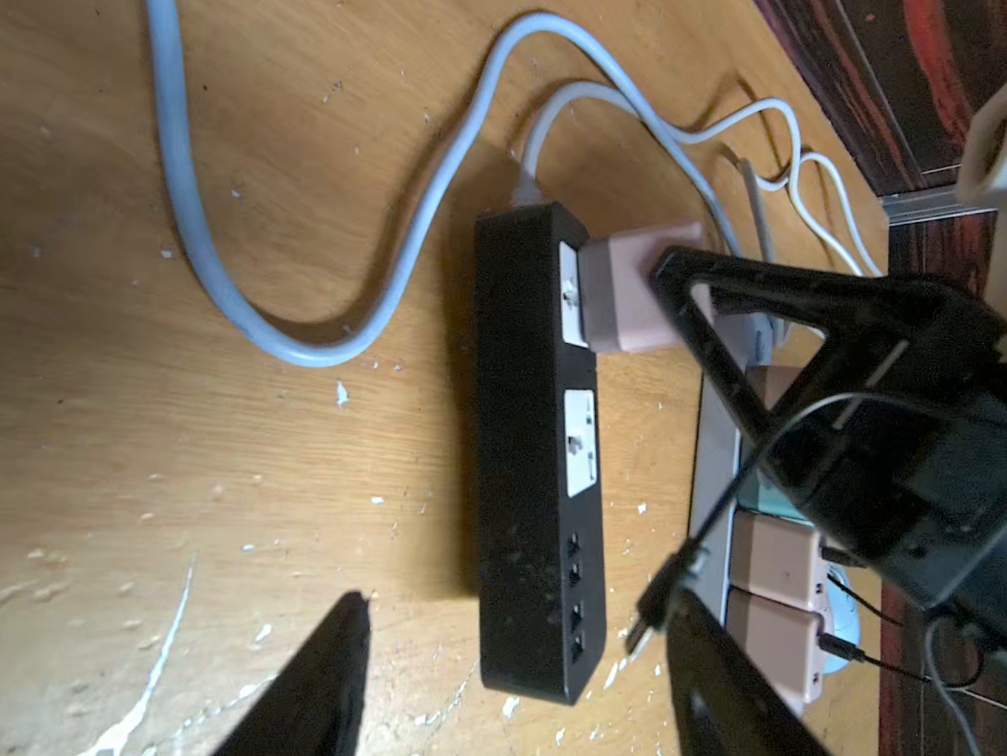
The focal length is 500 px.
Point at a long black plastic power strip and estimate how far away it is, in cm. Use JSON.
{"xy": [530, 466], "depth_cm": 17.1}
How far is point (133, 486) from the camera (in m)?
0.133
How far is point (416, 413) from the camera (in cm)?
19.2
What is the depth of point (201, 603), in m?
0.143
